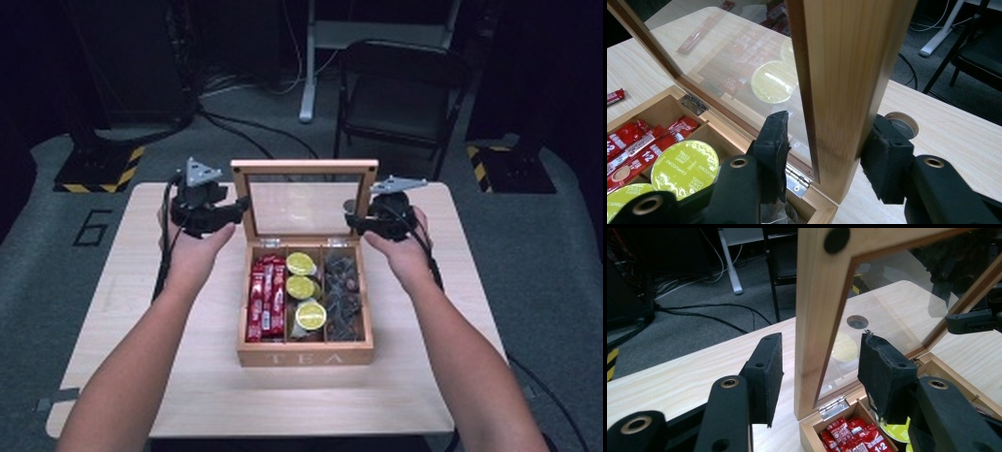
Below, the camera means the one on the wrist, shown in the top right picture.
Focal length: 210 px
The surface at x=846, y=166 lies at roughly 9.3cm from the camera.
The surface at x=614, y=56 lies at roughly 41.2cm from the camera.
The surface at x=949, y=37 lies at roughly 163.3cm from the camera.
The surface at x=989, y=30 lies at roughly 86.4cm from the camera.
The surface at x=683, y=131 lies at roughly 22.4cm from the camera.
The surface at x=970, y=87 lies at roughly 127.0cm from the camera.
